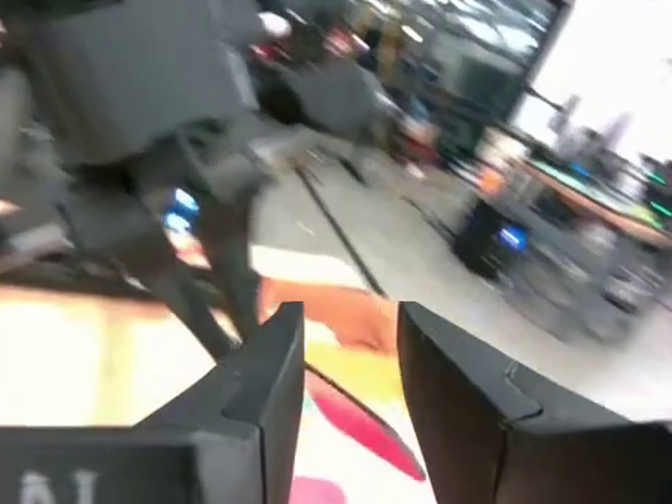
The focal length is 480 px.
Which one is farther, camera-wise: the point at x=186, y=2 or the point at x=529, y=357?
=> The point at x=529, y=357.
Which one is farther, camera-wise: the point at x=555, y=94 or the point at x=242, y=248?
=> The point at x=555, y=94.
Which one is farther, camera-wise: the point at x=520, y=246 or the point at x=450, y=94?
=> The point at x=450, y=94.
